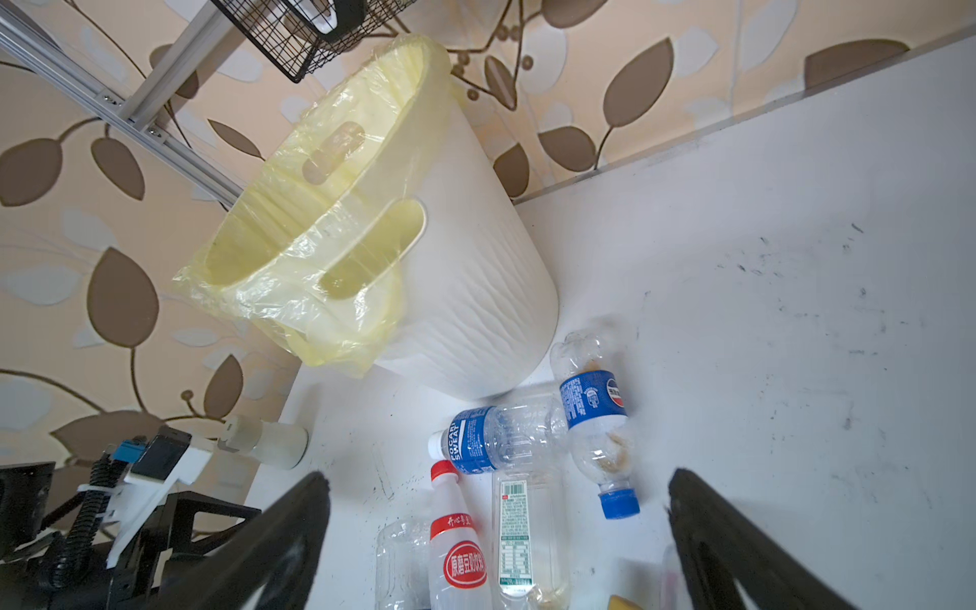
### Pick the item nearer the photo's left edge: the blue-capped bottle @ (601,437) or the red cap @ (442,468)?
The red cap

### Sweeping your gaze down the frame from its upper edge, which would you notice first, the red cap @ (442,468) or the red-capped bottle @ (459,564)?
The red cap

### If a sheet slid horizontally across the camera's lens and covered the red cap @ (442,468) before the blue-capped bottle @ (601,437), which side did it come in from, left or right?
Left

